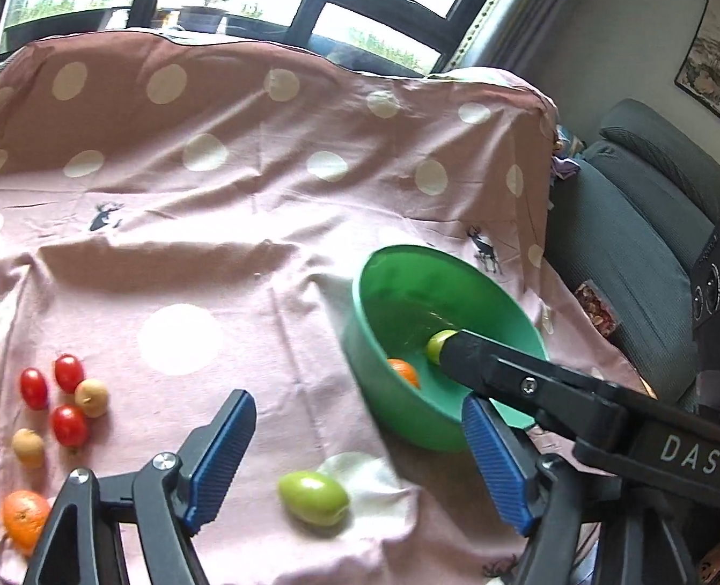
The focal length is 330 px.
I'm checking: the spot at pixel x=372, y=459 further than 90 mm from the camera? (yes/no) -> Yes.
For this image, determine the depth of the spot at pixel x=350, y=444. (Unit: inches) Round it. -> 8 in.
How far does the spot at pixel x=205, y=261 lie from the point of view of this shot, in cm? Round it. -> 28 cm.
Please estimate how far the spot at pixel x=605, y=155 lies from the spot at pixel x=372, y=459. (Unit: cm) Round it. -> 107 cm.
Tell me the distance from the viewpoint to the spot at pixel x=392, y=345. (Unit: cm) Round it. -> 32 cm.
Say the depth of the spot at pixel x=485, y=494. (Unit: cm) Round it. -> 22 cm.
